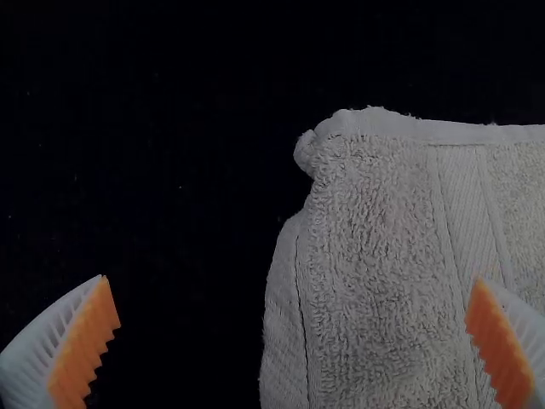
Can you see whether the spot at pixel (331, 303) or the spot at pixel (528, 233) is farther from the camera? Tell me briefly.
It would be the spot at pixel (528, 233).
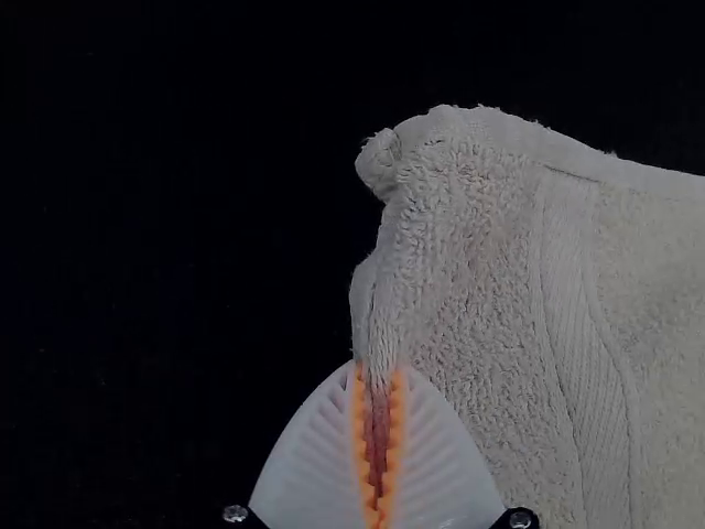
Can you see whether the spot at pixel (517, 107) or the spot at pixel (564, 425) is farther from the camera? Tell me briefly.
It would be the spot at pixel (517, 107).
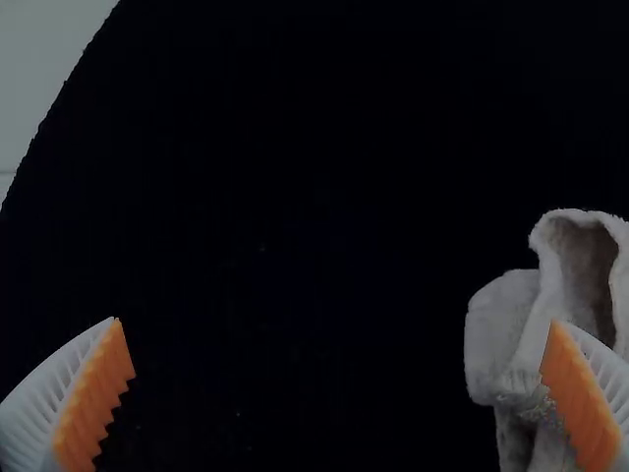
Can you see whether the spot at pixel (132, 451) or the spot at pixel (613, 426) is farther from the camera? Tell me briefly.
It would be the spot at pixel (132, 451).
